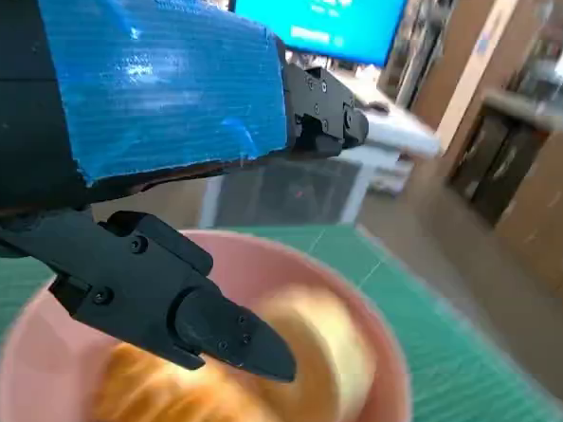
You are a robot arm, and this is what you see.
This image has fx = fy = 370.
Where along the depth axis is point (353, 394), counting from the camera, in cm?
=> About 18.5 centimetres
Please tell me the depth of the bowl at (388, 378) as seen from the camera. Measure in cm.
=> About 20.9 centimetres
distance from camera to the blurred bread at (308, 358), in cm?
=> About 19.0 centimetres
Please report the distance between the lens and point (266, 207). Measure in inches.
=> About 50.6 inches
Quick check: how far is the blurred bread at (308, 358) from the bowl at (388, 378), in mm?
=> About 54 millimetres
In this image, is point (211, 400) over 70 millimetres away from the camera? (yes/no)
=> Yes
